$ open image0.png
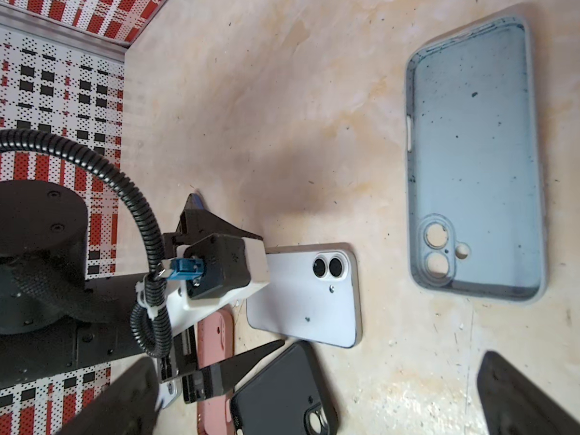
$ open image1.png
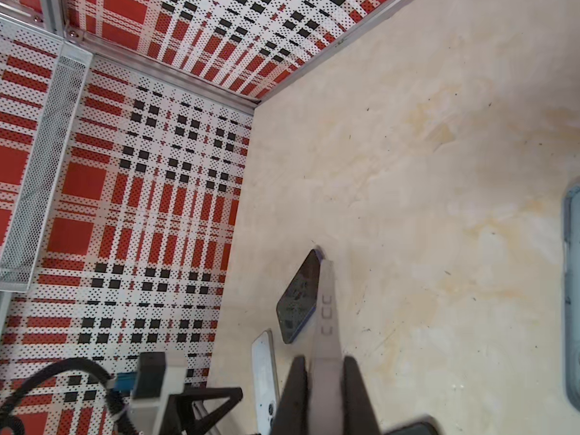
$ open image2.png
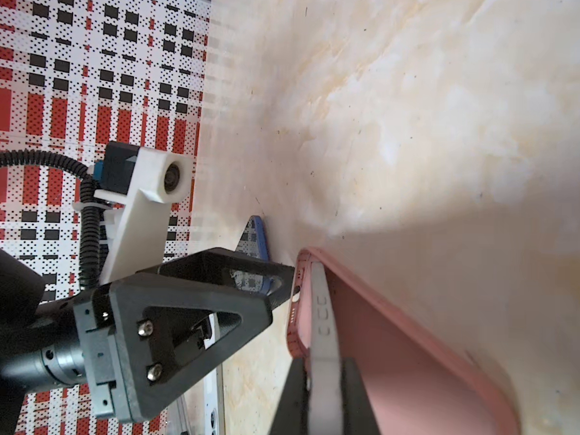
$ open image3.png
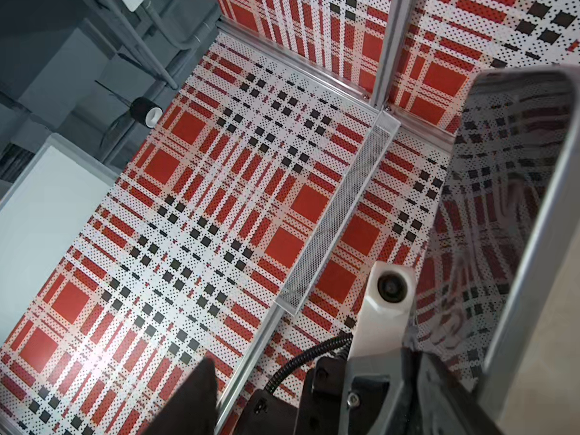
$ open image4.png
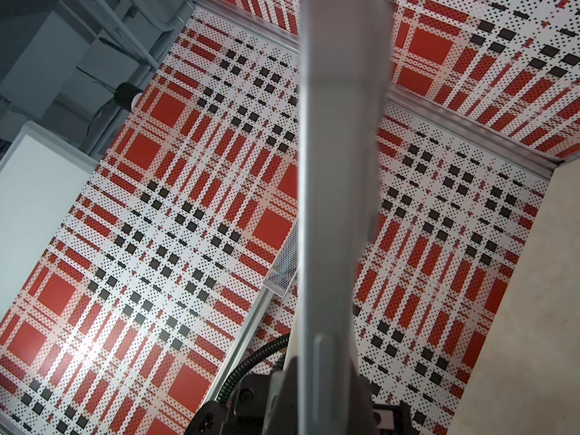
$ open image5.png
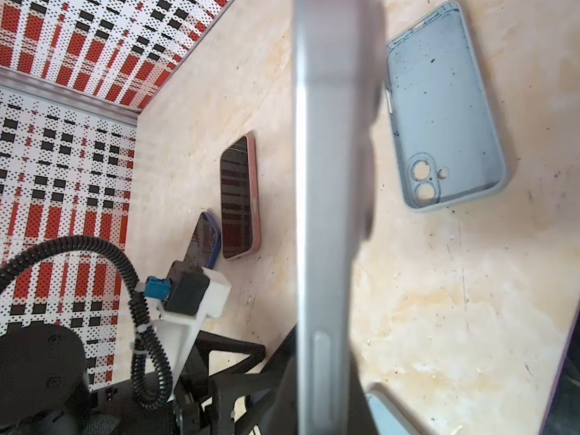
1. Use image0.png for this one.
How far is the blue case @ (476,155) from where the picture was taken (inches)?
7.3 inches.
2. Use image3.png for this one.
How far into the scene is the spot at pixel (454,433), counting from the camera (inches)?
2.8 inches.
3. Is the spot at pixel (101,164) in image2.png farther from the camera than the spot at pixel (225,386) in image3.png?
Nope.
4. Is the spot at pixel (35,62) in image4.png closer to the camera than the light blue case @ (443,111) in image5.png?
Nope.
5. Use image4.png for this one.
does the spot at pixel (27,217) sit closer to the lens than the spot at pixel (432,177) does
Nope.
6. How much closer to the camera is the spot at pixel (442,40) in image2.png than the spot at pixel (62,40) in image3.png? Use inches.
72.8 inches.
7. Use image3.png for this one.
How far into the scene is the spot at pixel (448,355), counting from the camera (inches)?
4.0 inches.
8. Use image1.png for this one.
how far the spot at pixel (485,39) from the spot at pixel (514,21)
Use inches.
1.1 inches.
